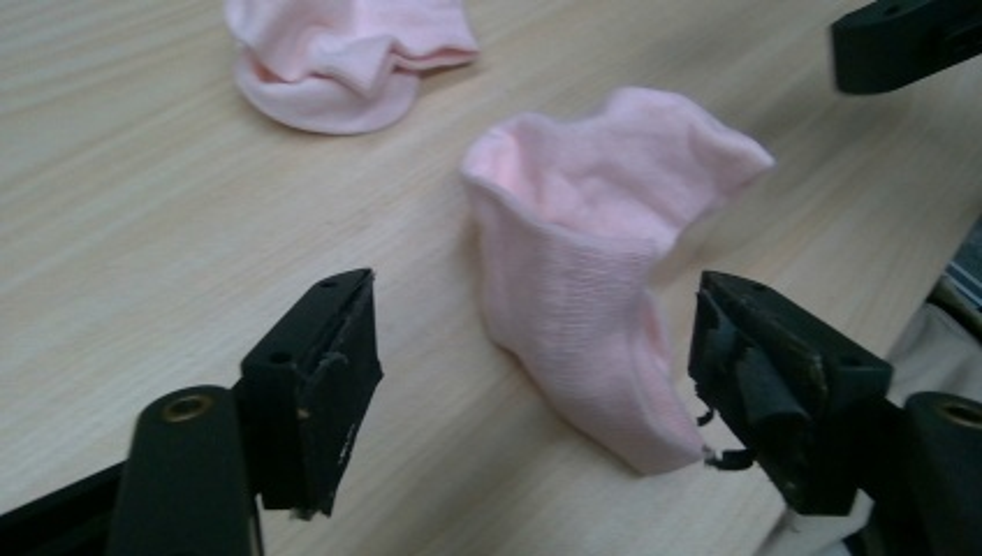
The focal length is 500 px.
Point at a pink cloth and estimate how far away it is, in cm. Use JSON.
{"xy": [591, 188], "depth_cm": 14.8}
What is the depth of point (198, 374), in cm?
13.7
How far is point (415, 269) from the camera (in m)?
0.161
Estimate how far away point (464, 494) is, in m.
0.133
